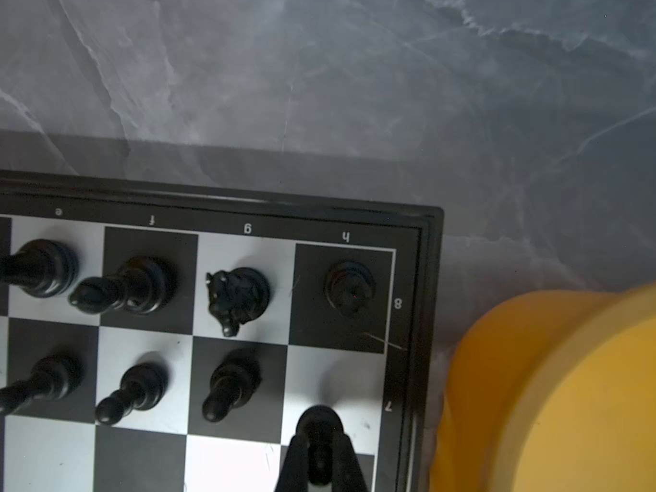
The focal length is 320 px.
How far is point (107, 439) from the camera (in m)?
0.123
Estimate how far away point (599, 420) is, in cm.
13.1
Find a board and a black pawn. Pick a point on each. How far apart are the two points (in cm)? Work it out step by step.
Board: at (37, 484), depth ≈ 12.5 cm
Black pawn: at (143, 386), depth ≈ 11.4 cm
Gap across the image ≈ 6.2 cm
Depth gap = 12.5 - 11.4 = 1.1 cm
Straight-line distance = √(gap across the image² + depth gap²) = √(6.2² + 1.1²) = 6.3 cm
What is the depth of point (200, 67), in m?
0.135
